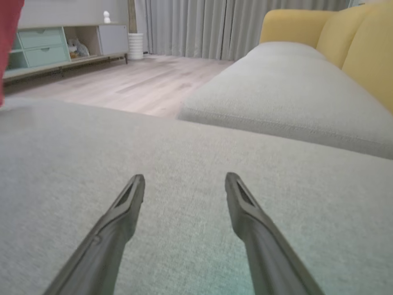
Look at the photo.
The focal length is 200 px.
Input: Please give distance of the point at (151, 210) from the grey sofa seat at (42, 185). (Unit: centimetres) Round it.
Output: Around 11 centimetres, point to point.
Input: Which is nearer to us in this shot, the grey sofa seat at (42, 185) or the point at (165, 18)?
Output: The grey sofa seat at (42, 185) is closer.
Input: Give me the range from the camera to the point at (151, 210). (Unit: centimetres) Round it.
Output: Somewhere near 16 centimetres.
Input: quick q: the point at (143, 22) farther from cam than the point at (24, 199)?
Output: Yes.
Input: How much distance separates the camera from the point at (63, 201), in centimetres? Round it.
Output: 16 centimetres.
